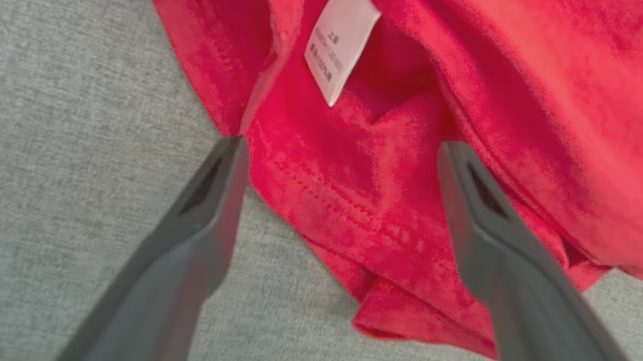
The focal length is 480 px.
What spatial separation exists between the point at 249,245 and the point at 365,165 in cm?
4.3

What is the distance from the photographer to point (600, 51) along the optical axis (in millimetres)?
131

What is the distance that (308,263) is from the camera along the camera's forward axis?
0.507 ft

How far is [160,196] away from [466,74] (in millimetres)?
90

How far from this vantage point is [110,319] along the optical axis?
6.5 cm

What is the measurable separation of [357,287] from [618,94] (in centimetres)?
9.7

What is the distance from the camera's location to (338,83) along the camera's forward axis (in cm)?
12.8

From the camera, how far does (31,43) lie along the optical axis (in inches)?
4.72

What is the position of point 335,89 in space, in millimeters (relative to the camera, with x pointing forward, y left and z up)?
(129, -4, 25)

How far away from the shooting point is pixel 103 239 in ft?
0.43

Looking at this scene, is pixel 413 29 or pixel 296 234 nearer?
pixel 413 29

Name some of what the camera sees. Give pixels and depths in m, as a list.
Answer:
- garment (527, 40): 0.114 m
- white label (338, 40): 0.125 m

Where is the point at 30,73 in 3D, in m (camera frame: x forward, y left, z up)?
(0.120, 0.076, 0.028)

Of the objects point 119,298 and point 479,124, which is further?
point 479,124

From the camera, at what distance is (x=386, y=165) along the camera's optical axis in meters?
0.14

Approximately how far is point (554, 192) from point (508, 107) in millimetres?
27

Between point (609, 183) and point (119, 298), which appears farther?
point (609, 183)

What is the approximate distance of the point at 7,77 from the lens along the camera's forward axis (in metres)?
0.12
